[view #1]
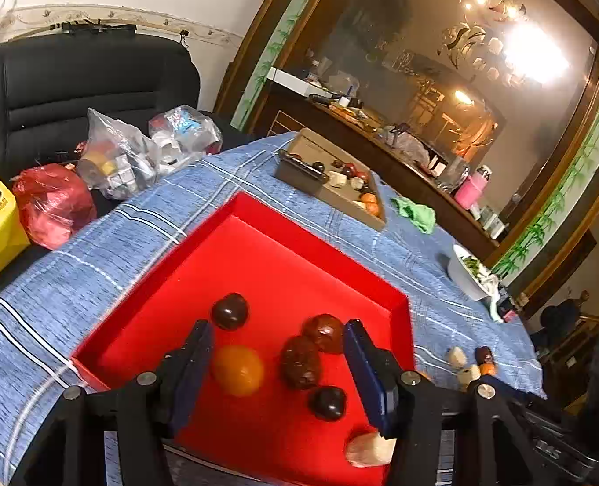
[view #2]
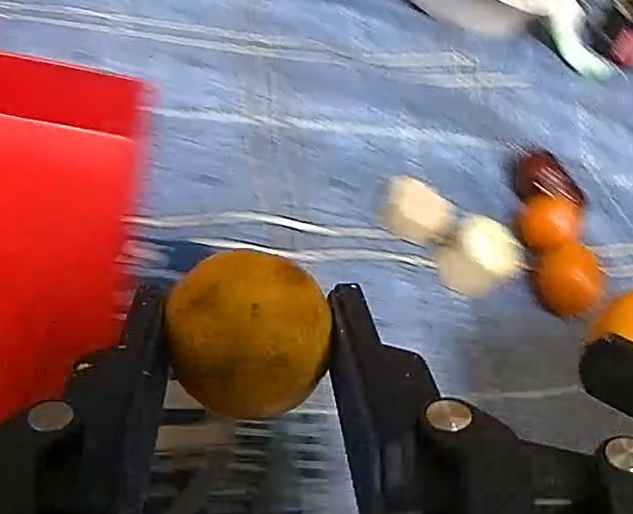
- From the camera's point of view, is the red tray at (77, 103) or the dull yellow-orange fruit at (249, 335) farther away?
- the red tray
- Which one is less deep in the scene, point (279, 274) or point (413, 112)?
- point (279, 274)
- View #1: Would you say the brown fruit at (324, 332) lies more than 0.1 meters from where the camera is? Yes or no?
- yes
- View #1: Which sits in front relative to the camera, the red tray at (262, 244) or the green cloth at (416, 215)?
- the red tray
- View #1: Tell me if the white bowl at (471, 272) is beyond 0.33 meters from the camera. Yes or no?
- yes
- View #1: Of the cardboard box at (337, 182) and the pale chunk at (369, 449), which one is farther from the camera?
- the cardboard box
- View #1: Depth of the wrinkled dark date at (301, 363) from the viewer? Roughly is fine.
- 0.18 meters
